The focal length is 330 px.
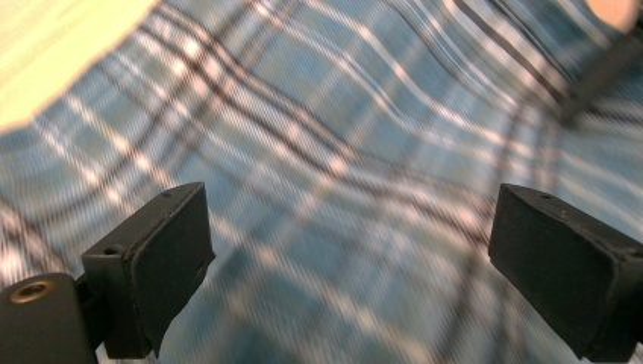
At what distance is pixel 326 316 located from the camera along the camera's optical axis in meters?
0.106

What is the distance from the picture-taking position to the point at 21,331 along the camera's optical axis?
4.9cm

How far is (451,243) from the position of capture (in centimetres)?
11.5

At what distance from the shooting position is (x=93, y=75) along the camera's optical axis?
14.2 centimetres

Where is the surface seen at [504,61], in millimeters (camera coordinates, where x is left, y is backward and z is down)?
(-87, -156, -58)

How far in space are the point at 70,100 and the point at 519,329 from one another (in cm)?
18.8

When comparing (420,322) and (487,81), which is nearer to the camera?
(420,322)

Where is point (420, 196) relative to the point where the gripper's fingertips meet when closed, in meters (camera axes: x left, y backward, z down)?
(-0.028, -0.011, -0.002)

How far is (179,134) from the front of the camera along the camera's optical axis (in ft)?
0.433

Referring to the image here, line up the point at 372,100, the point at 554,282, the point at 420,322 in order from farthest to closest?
the point at 372,100 → the point at 420,322 → the point at 554,282

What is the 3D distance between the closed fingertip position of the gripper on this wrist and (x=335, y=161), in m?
0.025

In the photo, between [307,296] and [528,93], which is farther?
[528,93]

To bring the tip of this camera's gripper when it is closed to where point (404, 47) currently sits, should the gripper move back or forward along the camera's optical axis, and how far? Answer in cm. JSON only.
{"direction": "forward", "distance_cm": 3.8}

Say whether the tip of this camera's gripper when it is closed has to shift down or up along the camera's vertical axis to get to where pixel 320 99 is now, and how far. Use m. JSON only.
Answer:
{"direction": "up", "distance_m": 0.043}

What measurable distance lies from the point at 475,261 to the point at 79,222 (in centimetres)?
14.0

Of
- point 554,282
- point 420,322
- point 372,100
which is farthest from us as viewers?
point 372,100

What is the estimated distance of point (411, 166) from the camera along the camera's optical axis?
13.1 centimetres

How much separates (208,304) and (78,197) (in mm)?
64

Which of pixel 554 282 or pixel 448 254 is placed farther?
pixel 448 254

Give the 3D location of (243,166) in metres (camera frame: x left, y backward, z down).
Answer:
(0.031, -0.129, -0.006)

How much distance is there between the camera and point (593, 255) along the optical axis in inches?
2.37

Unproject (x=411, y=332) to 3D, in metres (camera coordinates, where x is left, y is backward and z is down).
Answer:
(-0.028, -0.102, 0.047)

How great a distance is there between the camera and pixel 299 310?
10.7 cm

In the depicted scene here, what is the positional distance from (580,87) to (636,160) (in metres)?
0.037

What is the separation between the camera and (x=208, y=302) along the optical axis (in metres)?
0.109

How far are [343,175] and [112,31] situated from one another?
6.73 inches

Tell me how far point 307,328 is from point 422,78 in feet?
0.380
